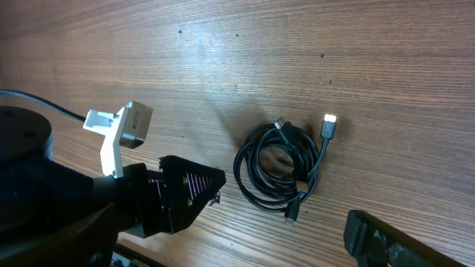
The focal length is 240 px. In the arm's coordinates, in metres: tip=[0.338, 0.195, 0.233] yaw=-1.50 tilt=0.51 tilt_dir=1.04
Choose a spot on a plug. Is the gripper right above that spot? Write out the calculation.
Plug: at (329, 124)
Spot straight below the gripper: (315, 135)
Offset right in the picture ≈ 0.018 m
Offset up in the picture ≈ 0.018 m
Picture right, in the arm's axes = (cos(yaw), sin(yaw)) = (cos(-1.50), sin(-1.50)) = (0.071, -0.997)
Picture up, in the arm's axes = (-sin(yaw), cos(yaw)) = (0.997, 0.071)
Move = offset right × picture right + offset up × picture up = 0.018 × (0.071, -0.997) + 0.018 × (0.997, 0.071) = (0.019, -0.017) m
Goal = tip + move = (0.338, 0.195) + (0.019, -0.017) = (0.357, 0.178) m
Distance to move = √(0.019² + (-0.017)²) = 0.025 m
Lined up (within 0.02 m)? 0.025 ≥ 0.02, so no
